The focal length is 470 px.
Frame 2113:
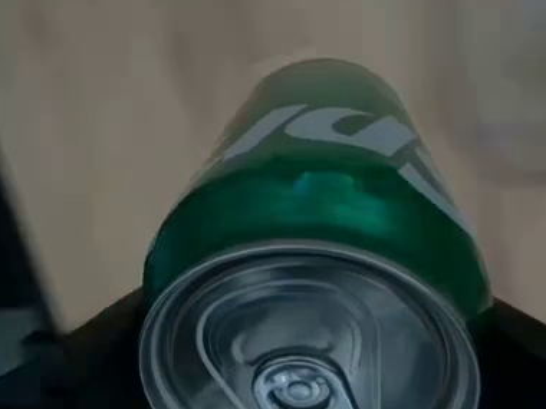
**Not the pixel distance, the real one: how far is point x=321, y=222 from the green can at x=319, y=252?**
0.4 cm

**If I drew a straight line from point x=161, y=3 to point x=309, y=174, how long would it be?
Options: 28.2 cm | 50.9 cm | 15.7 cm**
28.2 cm

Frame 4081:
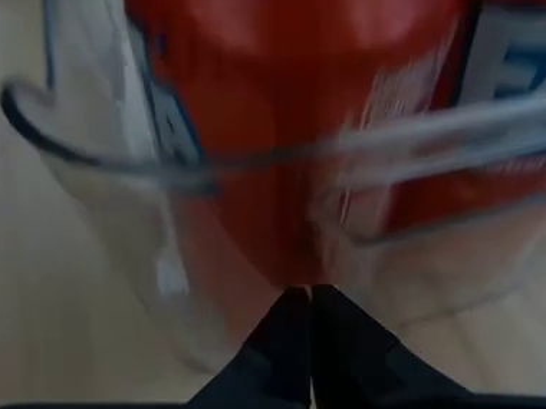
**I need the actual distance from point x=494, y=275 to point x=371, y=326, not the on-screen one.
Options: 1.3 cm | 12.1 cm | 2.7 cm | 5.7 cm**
12.1 cm

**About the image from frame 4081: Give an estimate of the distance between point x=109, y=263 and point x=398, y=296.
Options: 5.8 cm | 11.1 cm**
11.1 cm

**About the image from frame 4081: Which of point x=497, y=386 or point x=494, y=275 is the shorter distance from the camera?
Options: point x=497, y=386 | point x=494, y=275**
point x=497, y=386

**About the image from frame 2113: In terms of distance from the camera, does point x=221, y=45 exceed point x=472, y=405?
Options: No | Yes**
Yes

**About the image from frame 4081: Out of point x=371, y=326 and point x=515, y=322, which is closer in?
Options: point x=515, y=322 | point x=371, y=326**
point x=371, y=326

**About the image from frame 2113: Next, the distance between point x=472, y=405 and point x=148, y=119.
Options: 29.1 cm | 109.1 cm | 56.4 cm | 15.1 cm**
29.1 cm

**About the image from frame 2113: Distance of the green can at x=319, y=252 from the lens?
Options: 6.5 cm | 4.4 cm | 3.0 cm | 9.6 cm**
6.5 cm

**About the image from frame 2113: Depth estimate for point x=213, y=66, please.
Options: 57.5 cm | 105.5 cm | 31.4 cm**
31.4 cm

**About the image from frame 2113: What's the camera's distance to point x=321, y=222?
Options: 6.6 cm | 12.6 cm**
6.6 cm

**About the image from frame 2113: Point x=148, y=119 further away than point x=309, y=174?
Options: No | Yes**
Yes

